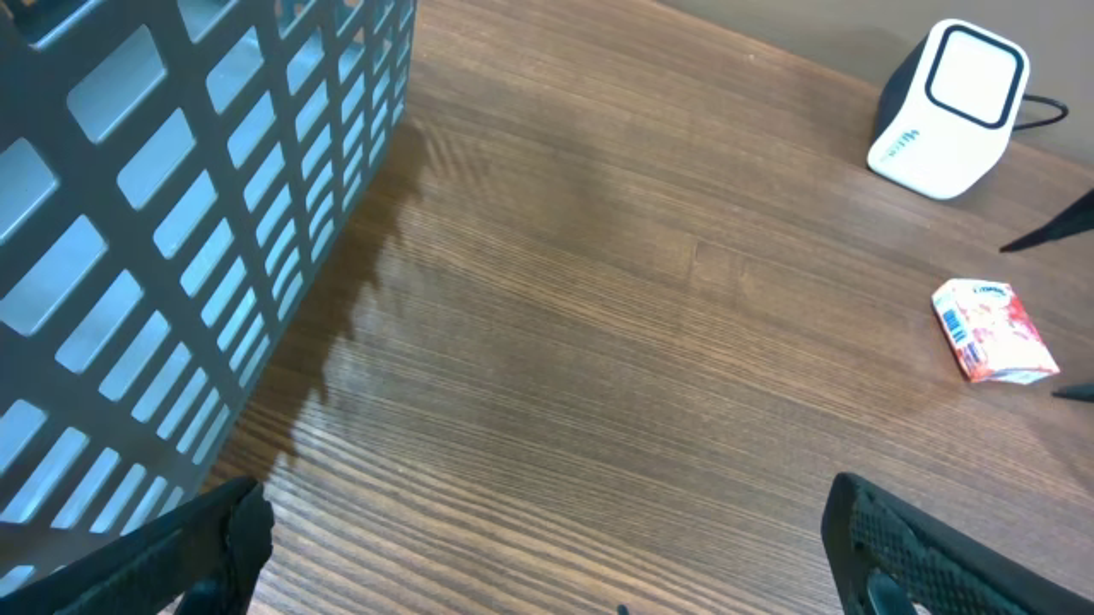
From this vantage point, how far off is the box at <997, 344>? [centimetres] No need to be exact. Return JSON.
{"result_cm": 38}

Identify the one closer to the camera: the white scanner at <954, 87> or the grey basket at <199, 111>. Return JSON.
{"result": "grey basket"}

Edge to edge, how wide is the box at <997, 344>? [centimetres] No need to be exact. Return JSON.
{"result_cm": 6}

